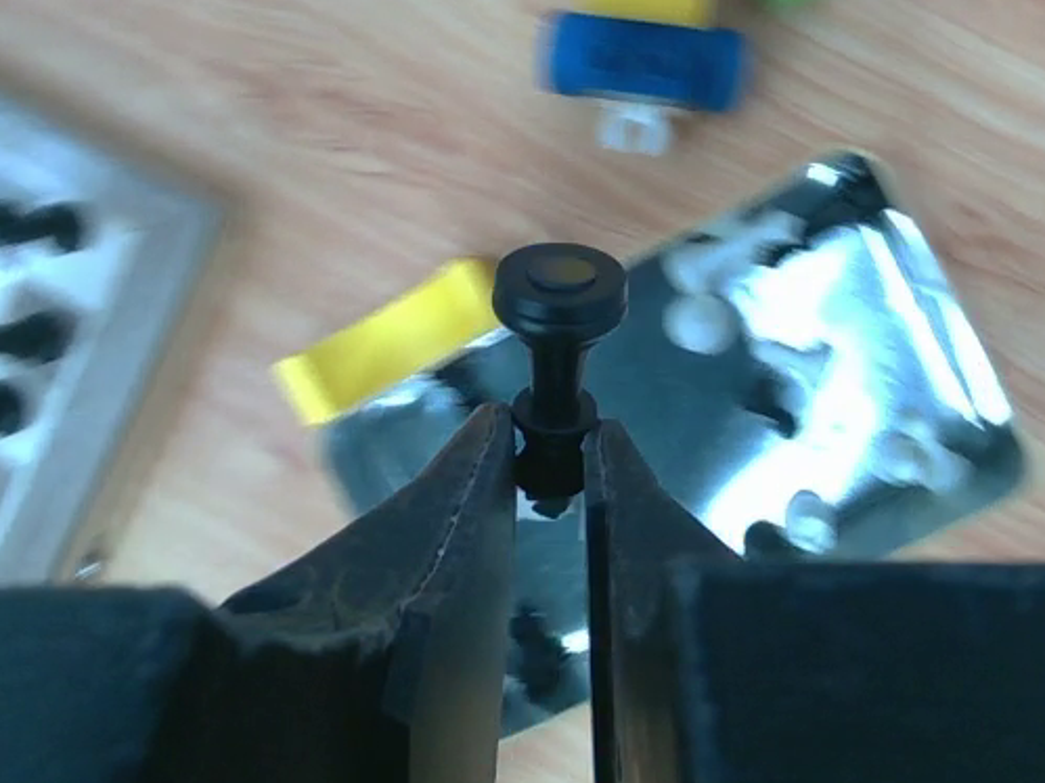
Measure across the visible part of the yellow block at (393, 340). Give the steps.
Physical size ≈ 2.5 cm
Edge pixels: (377, 312), (413, 373)
Apparent size = √((413 - 377)² + (373 - 312)²) = 71 px
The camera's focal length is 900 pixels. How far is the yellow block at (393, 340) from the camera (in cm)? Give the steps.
Depth = focal length × physical size / apparent size = 900 × 2.5 / 71 = 31.7 cm
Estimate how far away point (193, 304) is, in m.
0.315
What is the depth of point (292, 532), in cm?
33.0
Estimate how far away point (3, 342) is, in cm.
30.2
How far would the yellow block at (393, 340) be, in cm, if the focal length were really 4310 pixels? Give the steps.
Depth = focal length × physical size / apparent size = 4310 × 2.5 / 71 = 151.8 cm
